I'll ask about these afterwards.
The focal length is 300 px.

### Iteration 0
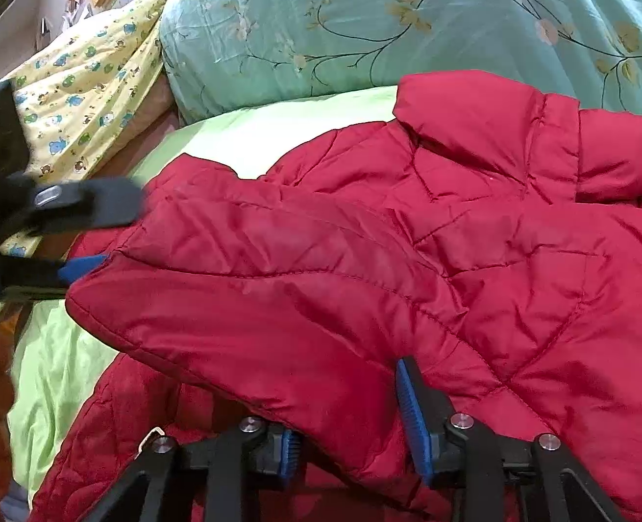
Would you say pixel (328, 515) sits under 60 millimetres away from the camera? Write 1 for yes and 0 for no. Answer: 0
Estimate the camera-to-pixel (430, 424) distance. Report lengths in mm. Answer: 69

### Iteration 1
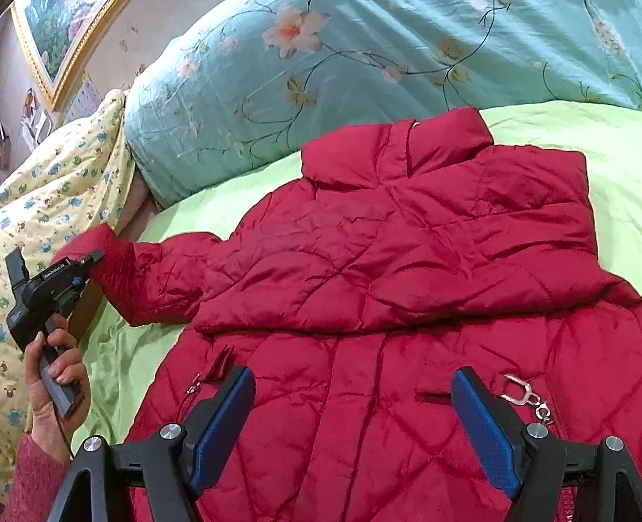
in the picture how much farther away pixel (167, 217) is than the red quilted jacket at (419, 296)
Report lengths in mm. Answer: 493
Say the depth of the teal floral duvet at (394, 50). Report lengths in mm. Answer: 369
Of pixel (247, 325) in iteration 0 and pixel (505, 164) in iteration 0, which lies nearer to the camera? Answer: pixel (247, 325) in iteration 0

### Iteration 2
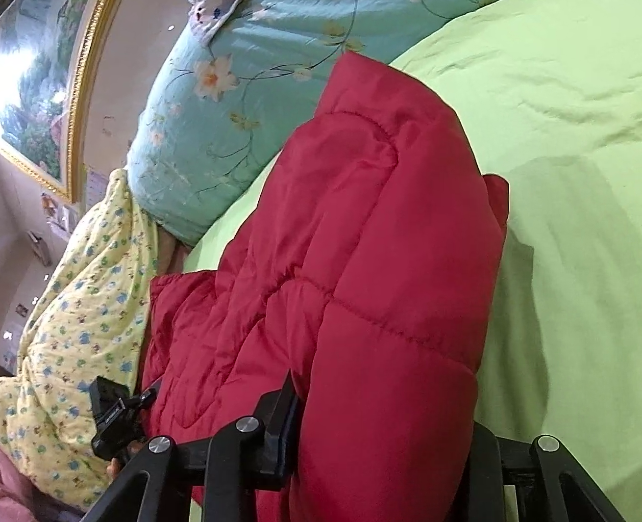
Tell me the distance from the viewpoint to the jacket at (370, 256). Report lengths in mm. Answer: 91
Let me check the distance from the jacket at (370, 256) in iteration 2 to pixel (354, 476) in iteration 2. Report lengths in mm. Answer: 63
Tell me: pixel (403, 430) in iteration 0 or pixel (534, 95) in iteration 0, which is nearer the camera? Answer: pixel (403, 430) in iteration 0
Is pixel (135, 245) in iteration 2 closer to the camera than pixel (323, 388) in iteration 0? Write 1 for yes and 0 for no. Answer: 0
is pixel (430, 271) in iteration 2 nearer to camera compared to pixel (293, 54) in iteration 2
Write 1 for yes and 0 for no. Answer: 1
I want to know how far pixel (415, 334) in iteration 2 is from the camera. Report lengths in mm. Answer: 73
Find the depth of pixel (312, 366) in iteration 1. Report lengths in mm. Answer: 220
